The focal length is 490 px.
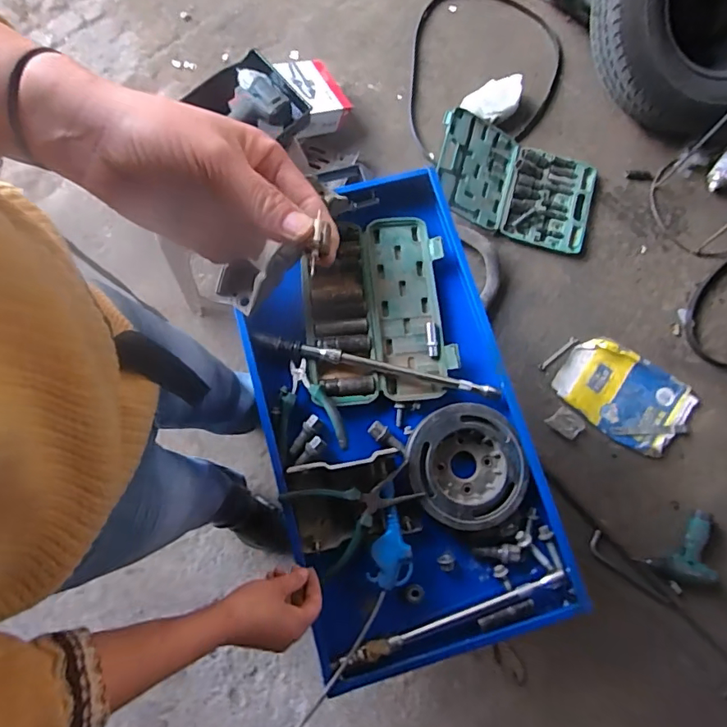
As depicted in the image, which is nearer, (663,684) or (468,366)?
(468,366)

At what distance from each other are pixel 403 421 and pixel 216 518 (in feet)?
2.346

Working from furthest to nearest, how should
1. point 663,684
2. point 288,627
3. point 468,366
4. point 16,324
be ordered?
point 663,684, point 468,366, point 288,627, point 16,324

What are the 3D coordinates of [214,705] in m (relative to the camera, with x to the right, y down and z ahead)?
(-0.354, 0.812, 1.168)

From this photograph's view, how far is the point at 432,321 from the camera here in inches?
28.94

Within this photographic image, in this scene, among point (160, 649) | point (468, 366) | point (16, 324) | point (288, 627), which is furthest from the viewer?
point (468, 366)

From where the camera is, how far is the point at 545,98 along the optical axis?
1.547 m

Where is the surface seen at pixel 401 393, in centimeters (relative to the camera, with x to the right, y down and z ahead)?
(5.6, 4.4, 71.7)

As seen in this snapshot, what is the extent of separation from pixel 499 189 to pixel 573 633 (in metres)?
1.239

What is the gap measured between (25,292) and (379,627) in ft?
1.896

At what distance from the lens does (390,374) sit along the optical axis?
2.334 feet

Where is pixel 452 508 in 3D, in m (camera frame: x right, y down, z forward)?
(0.117, 0.191, 0.649)

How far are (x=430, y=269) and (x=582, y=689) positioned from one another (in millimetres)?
1129

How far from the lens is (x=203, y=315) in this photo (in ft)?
4.588

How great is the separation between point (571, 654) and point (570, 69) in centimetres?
175.1

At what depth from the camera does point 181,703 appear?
1.177 m

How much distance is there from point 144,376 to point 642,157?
1.624 meters

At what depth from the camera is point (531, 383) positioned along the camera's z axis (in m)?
1.348

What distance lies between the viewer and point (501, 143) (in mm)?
1496

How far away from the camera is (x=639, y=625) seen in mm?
1203

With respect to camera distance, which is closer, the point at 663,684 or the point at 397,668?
the point at 397,668

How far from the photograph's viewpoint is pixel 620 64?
1.373 metres

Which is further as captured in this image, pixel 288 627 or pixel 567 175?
pixel 567 175
